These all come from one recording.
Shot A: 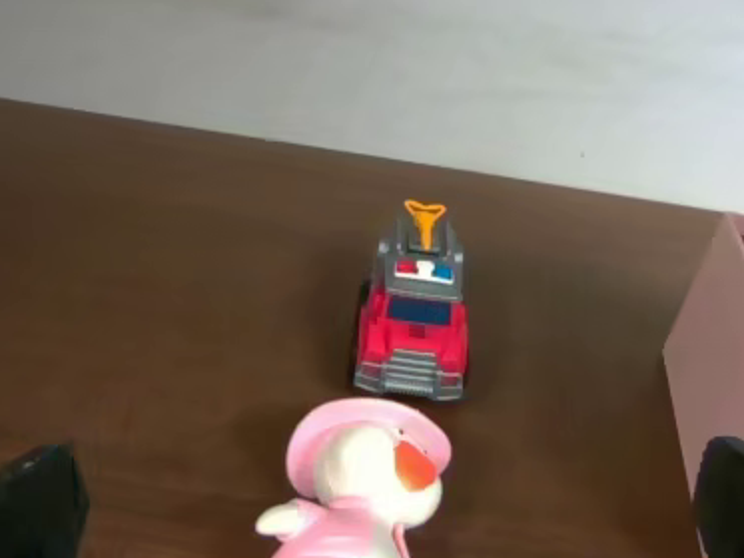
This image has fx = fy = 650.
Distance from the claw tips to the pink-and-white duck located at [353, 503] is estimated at 0.149 m.
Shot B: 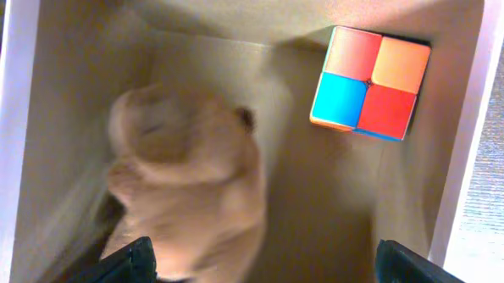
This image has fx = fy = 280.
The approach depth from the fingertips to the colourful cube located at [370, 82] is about 0.074 m.
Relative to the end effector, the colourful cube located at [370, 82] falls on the right.
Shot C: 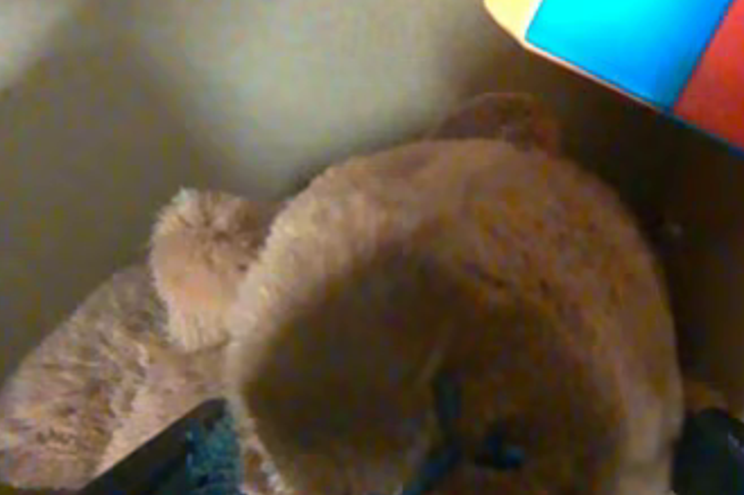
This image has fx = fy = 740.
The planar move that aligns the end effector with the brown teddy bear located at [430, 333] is 0.004 m left and 0.021 m up.
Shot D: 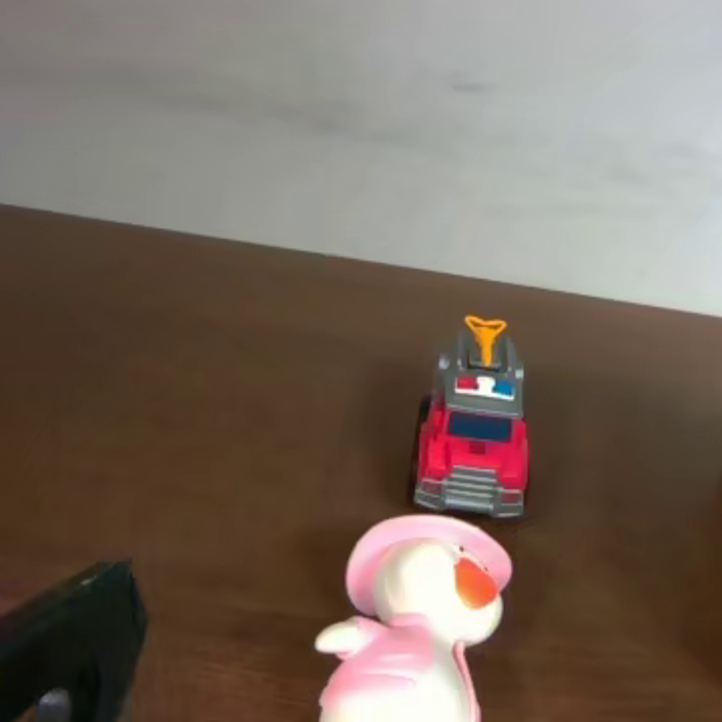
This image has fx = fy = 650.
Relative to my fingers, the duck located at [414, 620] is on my left.
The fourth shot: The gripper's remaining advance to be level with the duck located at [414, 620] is 0.096 m.
